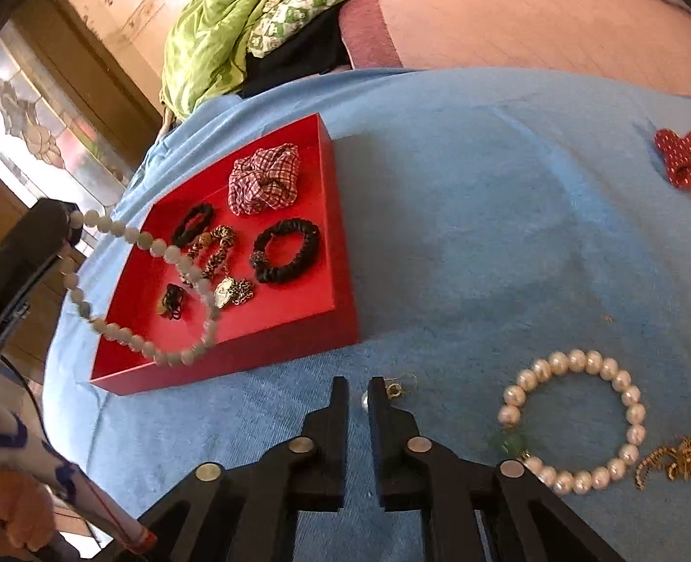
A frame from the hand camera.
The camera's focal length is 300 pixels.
spatial distance the spot at x=210, y=545 to the blue cloth at x=506, y=215: 19.9 cm
the spot at x=493, y=332 distance from the spot at x=240, y=271: 17.8 cm
nearer the camera, the spot at x=511, y=356 or the blue cloth at x=506, y=215: the spot at x=511, y=356
the spot at x=523, y=312 distance from the spot at x=555, y=336: 2.0 cm
depth to the spot at x=493, y=332: 12.6 cm
